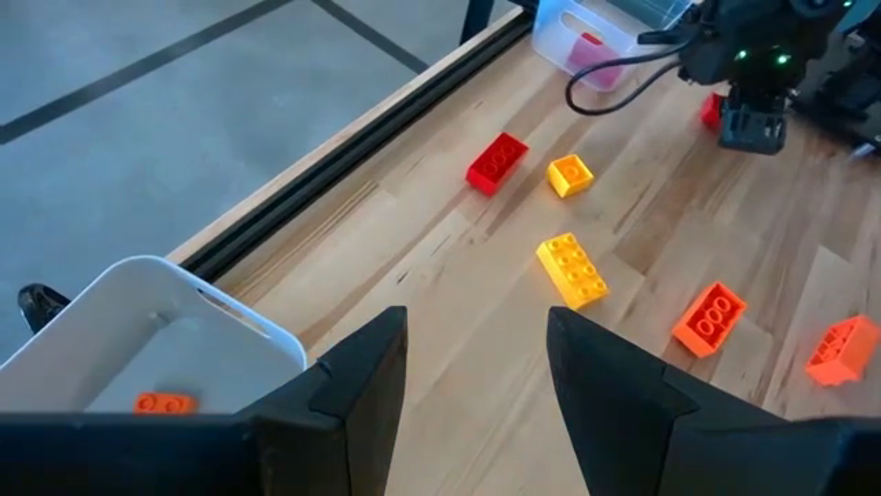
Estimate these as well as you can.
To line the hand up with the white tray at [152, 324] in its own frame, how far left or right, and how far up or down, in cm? 22.1 centimeters left; 10.2 centimeters down
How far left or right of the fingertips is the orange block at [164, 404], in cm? 19.7 centimeters left
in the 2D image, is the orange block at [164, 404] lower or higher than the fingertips lower
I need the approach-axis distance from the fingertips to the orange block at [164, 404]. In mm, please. around 144 millimeters
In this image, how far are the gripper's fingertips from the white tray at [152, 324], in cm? around 30.5 centimeters
